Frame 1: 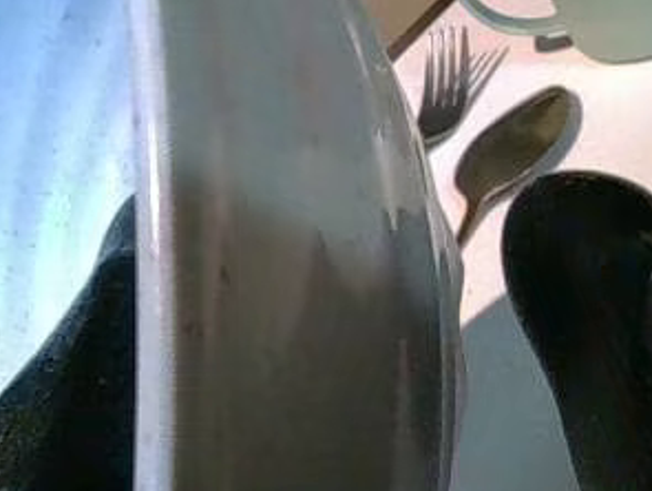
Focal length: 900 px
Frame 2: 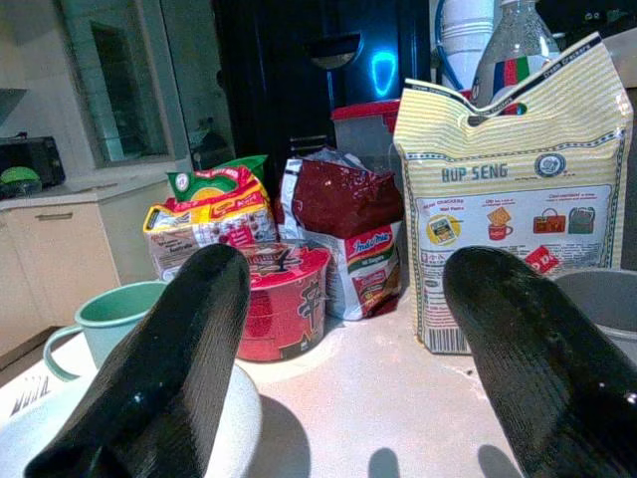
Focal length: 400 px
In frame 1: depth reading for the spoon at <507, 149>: 33.9 centimetres
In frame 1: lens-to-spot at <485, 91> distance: 38.7 centimetres
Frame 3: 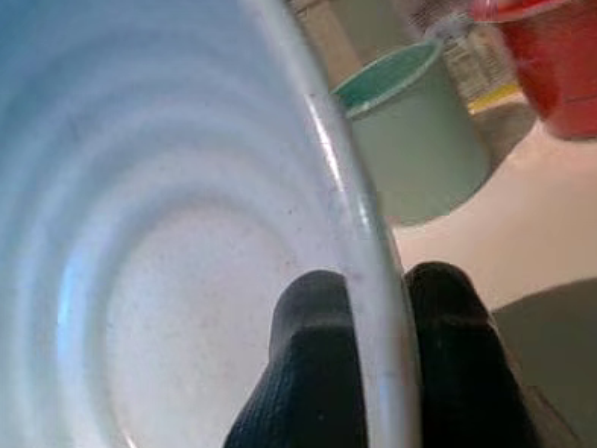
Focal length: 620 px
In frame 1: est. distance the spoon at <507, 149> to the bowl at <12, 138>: 20.6 centimetres
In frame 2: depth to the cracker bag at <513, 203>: 28.0 centimetres
